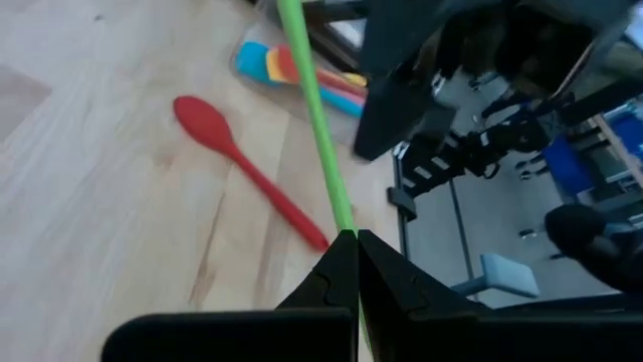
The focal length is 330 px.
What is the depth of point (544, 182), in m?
3.598
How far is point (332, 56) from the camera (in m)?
0.508
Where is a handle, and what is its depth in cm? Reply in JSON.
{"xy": [293, 214], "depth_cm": 31.1}
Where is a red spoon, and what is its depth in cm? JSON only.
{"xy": [204, 124], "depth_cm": 29.9}
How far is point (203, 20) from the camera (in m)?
0.368
